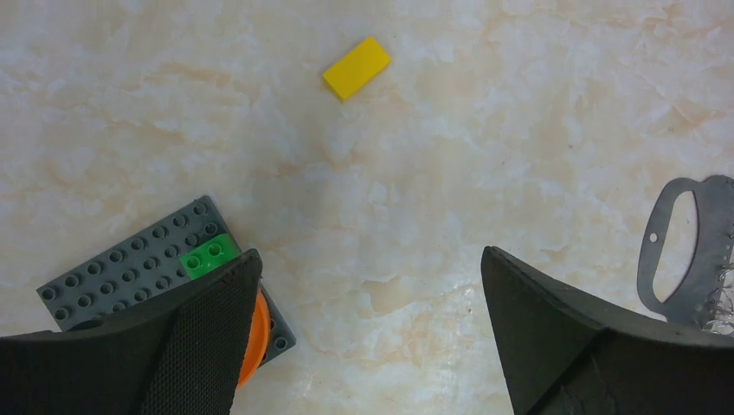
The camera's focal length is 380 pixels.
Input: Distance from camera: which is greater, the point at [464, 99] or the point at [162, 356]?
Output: the point at [464, 99]
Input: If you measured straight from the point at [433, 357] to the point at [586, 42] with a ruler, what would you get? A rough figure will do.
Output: 30 centimetres
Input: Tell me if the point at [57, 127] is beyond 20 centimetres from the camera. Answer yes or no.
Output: yes
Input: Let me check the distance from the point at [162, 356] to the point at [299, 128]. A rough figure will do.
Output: 23 centimetres
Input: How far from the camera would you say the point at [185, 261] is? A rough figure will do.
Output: 24 centimetres
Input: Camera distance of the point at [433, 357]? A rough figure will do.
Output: 29 centimetres
